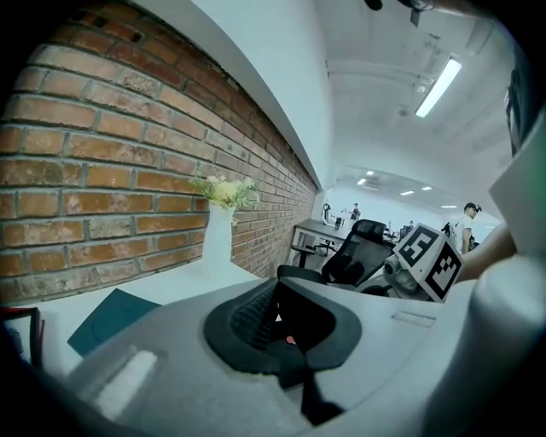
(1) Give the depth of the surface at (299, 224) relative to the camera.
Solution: 68.8 inches
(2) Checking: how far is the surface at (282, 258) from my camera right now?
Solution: 59.9 inches
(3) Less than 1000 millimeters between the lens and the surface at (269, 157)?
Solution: yes
